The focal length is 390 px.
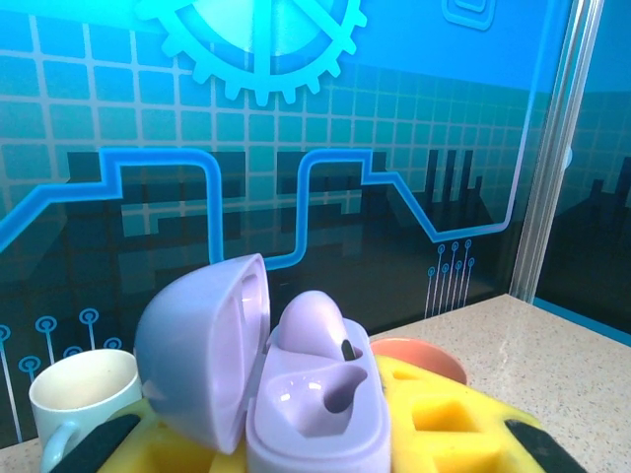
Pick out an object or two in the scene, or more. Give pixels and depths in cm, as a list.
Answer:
- open lavender charging case (315, 393): 6.3 cm
- cup (424, 353): 46.0 cm
- mug (79, 393): 34.5 cm

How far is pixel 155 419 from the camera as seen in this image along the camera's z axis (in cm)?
6.4

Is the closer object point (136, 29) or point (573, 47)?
point (136, 29)

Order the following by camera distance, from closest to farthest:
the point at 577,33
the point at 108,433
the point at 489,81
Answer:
the point at 108,433 → the point at 489,81 → the point at 577,33

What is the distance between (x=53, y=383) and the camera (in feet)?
1.09

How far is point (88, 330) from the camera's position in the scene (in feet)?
1.31

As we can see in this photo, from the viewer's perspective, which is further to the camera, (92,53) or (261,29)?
(261,29)

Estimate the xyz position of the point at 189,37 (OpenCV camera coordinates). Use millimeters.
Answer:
(-125, -197, 378)

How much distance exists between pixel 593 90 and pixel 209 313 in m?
0.87

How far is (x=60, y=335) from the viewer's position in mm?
386

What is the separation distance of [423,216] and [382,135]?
163mm

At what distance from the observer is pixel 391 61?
0.52 m

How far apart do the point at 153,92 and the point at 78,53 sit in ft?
0.22

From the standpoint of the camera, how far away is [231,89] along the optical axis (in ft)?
1.35

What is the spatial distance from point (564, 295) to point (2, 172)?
0.91m

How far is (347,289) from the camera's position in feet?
1.91

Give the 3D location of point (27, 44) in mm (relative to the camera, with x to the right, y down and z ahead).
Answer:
(-239, -159, 316)

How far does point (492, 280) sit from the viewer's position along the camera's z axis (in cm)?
78.9
